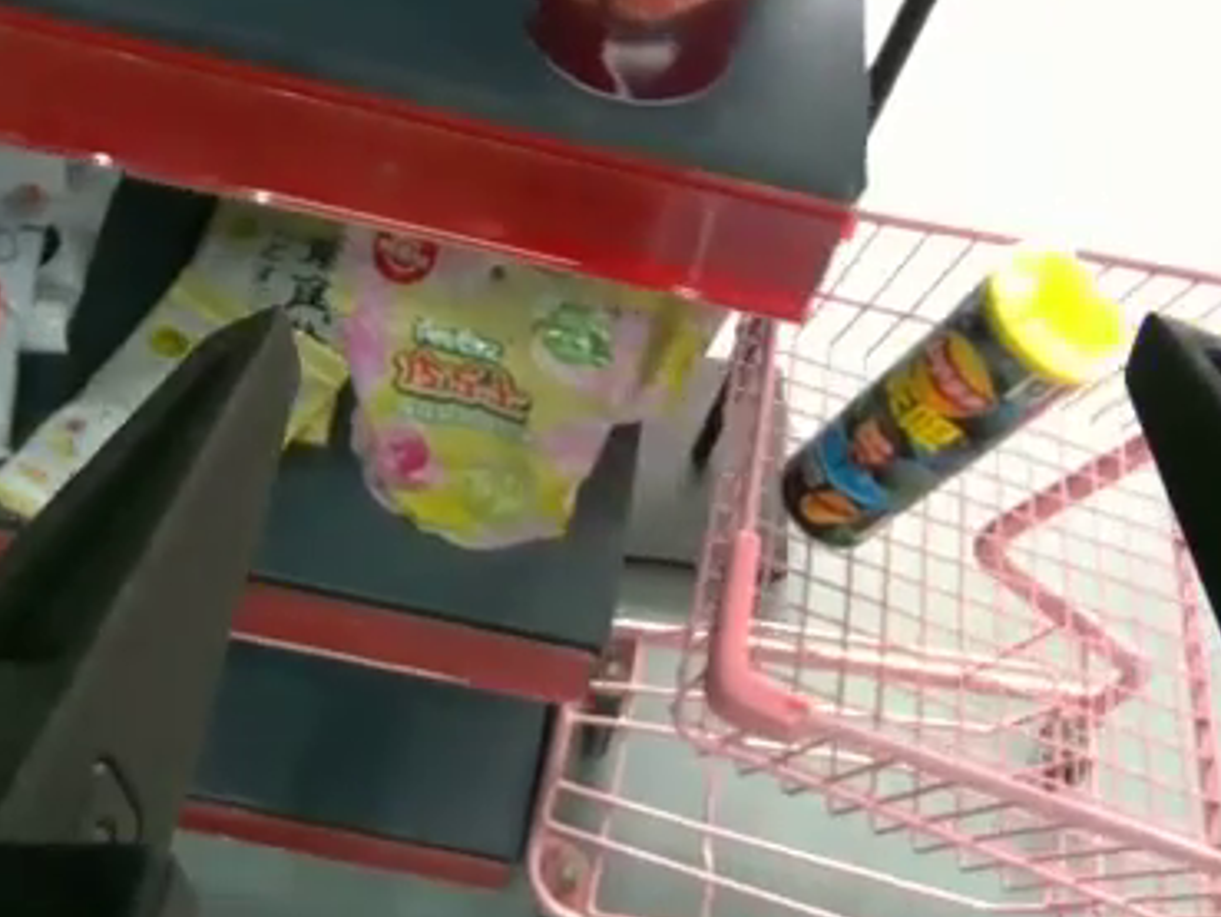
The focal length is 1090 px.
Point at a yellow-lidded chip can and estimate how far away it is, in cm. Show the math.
Pixel: (944, 402)
Opposite edges: (904, 354), (992, 449)
Size in the image = √((992 − 904)² + (449 − 354)²) = 129 px
Real size ≈ 6.3 cm
Depth = focal length × real size / size in the image = 1090 × 6.3 / 129 = 53.2 cm
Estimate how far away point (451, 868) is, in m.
0.96
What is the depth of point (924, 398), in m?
0.52
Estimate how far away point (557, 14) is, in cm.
30.6
